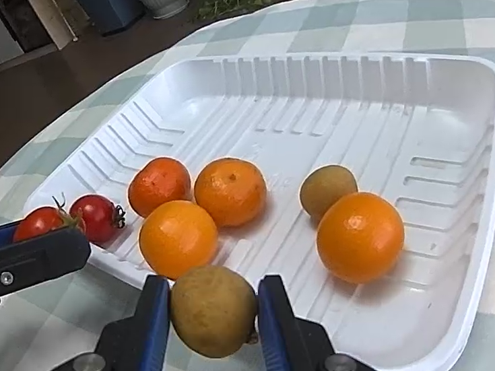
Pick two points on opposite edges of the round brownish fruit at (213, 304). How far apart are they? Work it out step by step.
Actual size ~ 2.8 cm
Edge pixels: (213, 264), (213, 358)
Size in pixels = 358 - 264 = 94 px
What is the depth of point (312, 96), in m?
0.29
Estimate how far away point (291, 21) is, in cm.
40.6
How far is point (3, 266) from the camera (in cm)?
13.9
